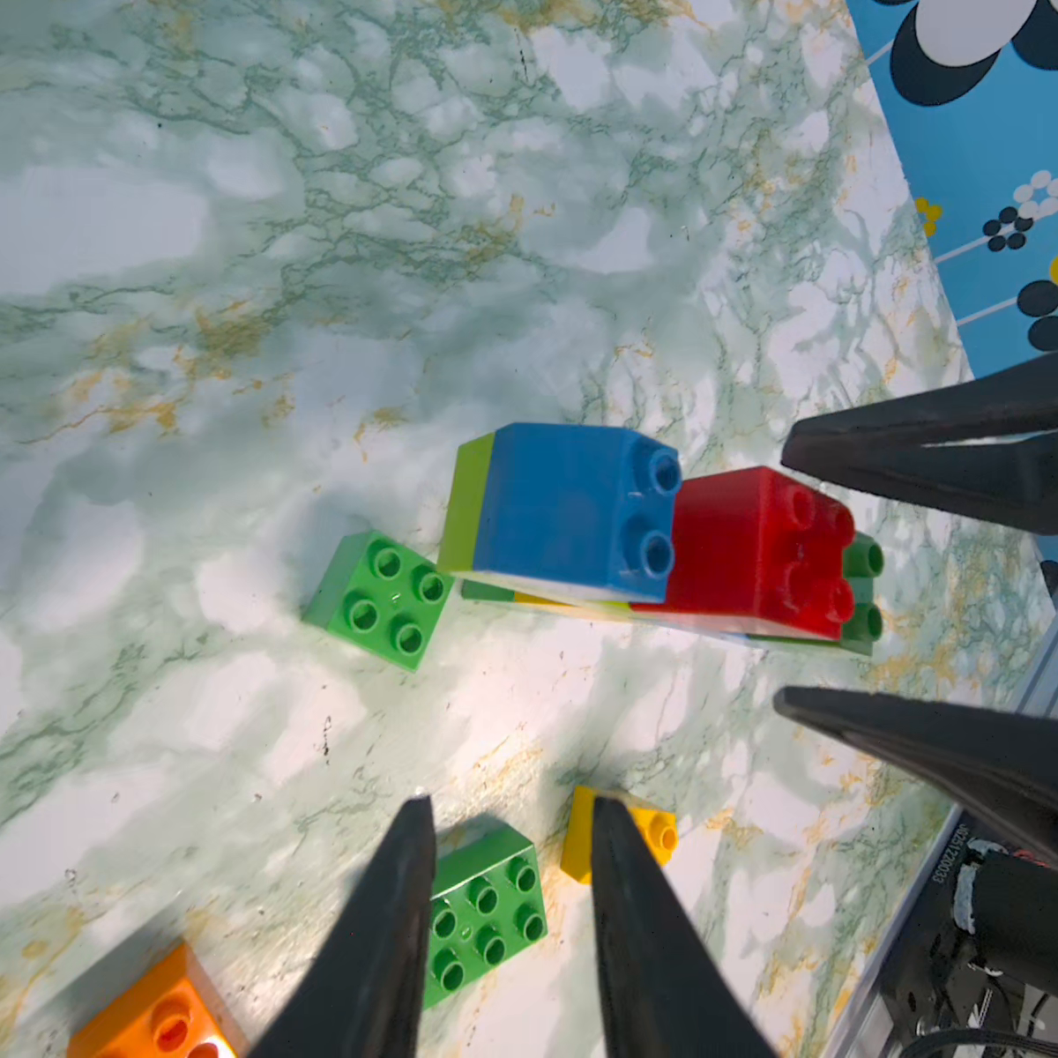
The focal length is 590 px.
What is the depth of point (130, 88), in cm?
19.7
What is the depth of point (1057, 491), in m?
0.14
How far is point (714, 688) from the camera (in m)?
0.30
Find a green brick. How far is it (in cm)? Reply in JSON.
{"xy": [381, 597], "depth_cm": 18.2}
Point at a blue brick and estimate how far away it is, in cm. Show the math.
Location: (581, 487)
Edges: (483, 503), (671, 521)
Size in the image = sqrt((671 - 483)^2 + (521 - 503)^2) = 189 px
Real size ≈ 4.0 cm
Depth = focal length * real size / size in the image = 590 * 4.0 / 189 = 12.5 cm
